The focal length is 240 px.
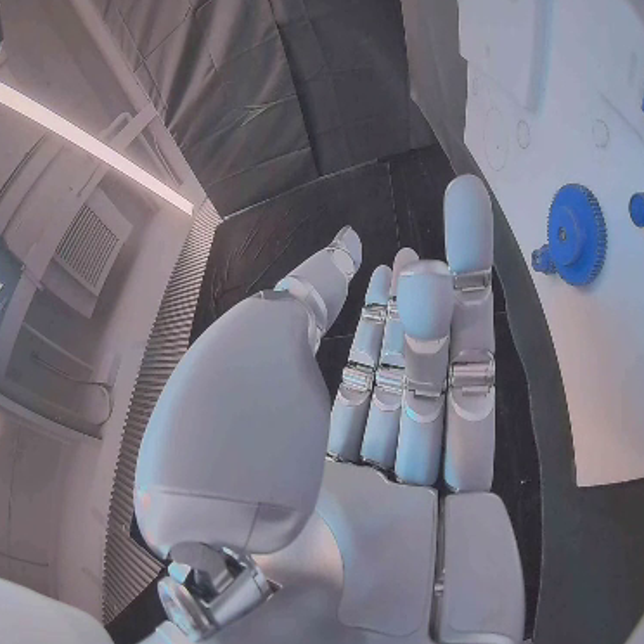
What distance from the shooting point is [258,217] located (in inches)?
52.25

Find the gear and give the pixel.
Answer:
[573,236]

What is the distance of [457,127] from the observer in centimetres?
30.1

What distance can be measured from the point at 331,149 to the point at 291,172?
0.257 m

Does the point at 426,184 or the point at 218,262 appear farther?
the point at 218,262

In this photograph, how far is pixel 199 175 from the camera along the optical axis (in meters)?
1.262

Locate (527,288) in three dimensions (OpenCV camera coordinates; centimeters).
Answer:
(22.6, -3.0, 20.3)

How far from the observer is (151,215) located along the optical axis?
203.3 centimetres

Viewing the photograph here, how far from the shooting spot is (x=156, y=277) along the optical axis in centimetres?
161.7

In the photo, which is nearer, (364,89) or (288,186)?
(364,89)

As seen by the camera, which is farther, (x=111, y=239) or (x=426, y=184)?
(x=111, y=239)

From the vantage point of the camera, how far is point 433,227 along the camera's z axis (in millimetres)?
822

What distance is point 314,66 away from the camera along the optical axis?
81.8cm

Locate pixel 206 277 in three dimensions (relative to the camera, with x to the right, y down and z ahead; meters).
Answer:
(-0.681, -0.212, 1.290)

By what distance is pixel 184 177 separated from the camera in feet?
6.923

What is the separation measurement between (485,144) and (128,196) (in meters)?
2.802

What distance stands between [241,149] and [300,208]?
17.69 inches

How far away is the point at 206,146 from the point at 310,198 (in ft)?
2.187
